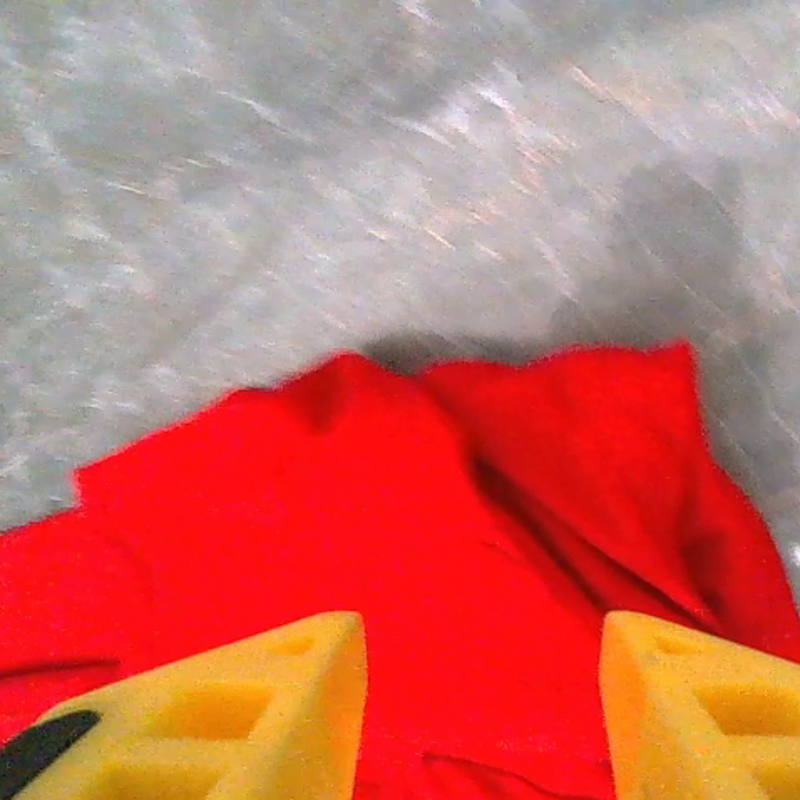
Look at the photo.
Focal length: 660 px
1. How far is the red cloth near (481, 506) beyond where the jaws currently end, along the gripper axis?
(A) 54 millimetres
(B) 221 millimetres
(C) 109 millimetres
(A) 54 millimetres
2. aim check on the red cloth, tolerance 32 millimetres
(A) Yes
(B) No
(A) Yes
